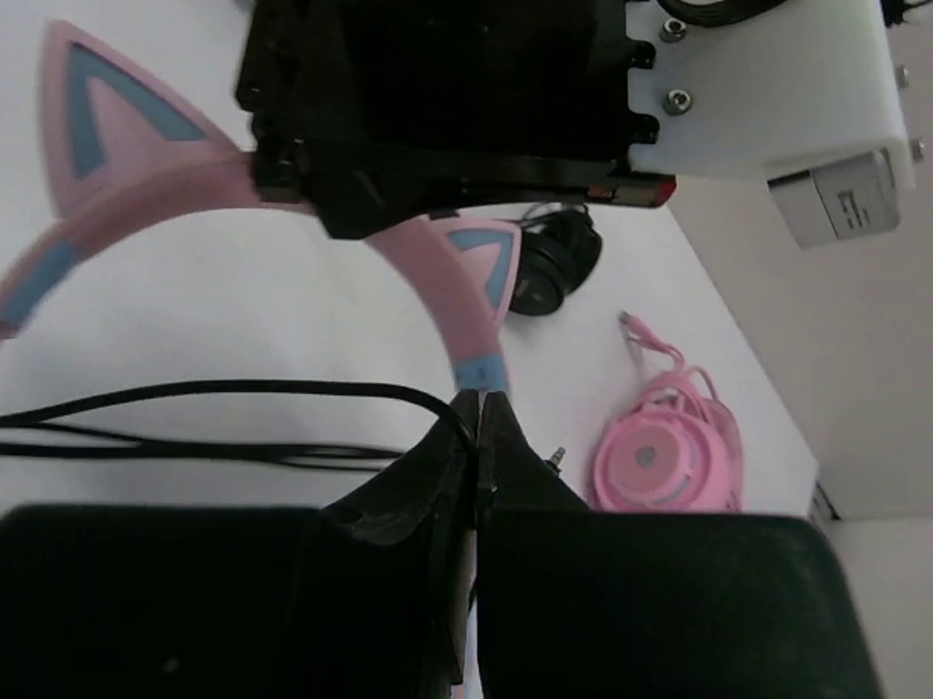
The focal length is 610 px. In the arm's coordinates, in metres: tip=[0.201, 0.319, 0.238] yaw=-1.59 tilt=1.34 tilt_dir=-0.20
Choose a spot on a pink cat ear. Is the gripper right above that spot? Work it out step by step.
Pink cat ear: at (117, 124)
Where the gripper would land: (224, 497)
Offset right in the picture ≈ -0.089 m
Offset up in the picture ≈ 0.076 m
Picture right, in the arm's axes = (cos(yaw), sin(yaw)) = (cos(-1.59), sin(-1.59)) = (-0.019, -1.000)
Picture up, in the arm's axes = (-sin(yaw), cos(yaw)) = (1.000, -0.019)
Move = offset right · picture right + offset up · picture up = -0.089 · (-0.019, -1.000) + 0.076 · (1.000, -0.019) = (0.078, 0.088) m
New position = tip + move = (0.201, 0.319) + (0.078, 0.088) = (0.279, 0.407) m
Length of the move = √(0.078² + 0.088²) = 0.118 m
Lined up (within 0.02 m)? 0.118 ≥ 0.02, so no
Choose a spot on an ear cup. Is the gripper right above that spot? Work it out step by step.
Ear cup: at (543, 278)
Where the gripper would land: (224, 497)
Offset right in the picture ≈ 0.179 m
Offset up in the picture ≈ 0.166 m
Picture right, in the arm's axes = (cos(yaw), sin(yaw)) = (cos(-1.59), sin(-1.59)) = (-0.019, -1.000)
Picture up, in the arm's axes = (-sin(yaw), cos(yaw)) = (1.000, -0.019)
Move = offset right · picture right + offset up · picture up = 0.179 · (-0.019, -1.000) + 0.166 · (1.000, -0.019) = (0.163, -0.182) m
New position = tip + move = (0.201, 0.319) + (0.163, -0.182) = (0.364, 0.137) m
Length of the move = √(0.163² + (-0.182)²) = 0.244 m
Lined up (within 0.02 m)? 0.244 ≥ 0.02, so no
